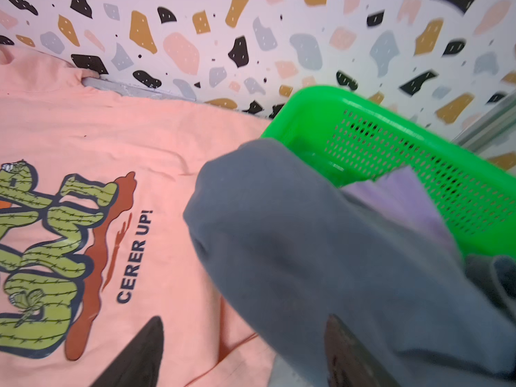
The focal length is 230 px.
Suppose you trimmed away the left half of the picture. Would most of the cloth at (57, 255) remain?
no
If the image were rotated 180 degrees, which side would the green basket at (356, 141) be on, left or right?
left
